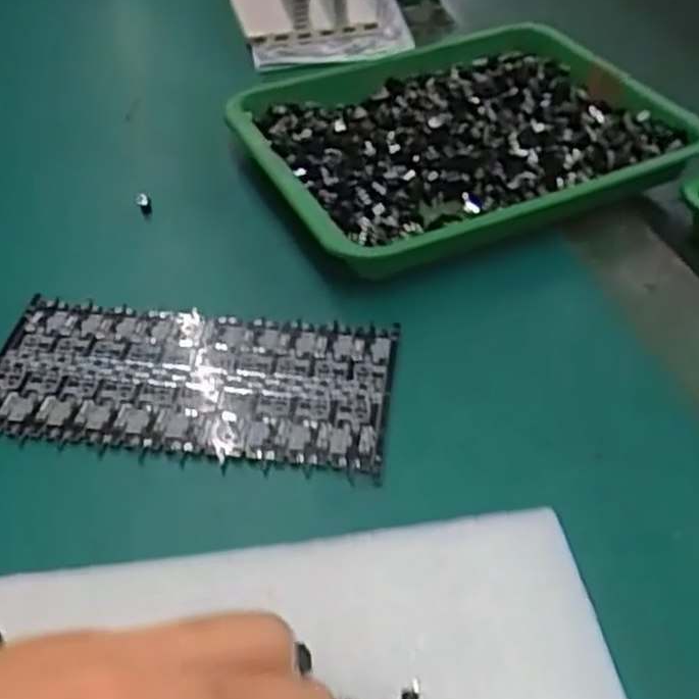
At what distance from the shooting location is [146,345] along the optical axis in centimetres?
33.2

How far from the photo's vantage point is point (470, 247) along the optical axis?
1.241ft

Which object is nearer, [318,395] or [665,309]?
[318,395]

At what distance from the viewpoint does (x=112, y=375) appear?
12.54 inches

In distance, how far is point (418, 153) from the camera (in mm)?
414

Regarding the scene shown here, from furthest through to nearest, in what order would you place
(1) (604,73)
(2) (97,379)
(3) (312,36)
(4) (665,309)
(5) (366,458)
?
(3) (312,36) > (1) (604,73) > (4) (665,309) > (2) (97,379) > (5) (366,458)

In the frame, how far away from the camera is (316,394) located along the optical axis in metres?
0.310

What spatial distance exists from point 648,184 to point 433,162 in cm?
10.8

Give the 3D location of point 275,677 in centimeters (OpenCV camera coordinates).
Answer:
(-1.5, 6.7, 15.9)

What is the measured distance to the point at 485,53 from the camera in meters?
0.497

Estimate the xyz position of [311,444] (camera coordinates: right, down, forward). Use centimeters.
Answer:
(-1.4, 3.5, 29.3)

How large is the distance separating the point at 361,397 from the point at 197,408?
2.53 inches

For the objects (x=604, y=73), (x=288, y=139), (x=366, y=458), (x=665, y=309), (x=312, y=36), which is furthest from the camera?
(x=312, y=36)

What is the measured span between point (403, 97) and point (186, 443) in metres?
0.259

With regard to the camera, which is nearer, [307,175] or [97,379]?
[97,379]

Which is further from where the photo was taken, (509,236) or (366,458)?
(509,236)

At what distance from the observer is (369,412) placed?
0.302 m

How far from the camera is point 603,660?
22.7 centimetres

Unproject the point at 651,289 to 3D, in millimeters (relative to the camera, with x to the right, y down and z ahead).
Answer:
(139, -27, 368)

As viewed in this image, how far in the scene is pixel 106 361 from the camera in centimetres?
32.5

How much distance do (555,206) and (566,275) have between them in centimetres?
3.3

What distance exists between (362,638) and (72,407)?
0.492ft
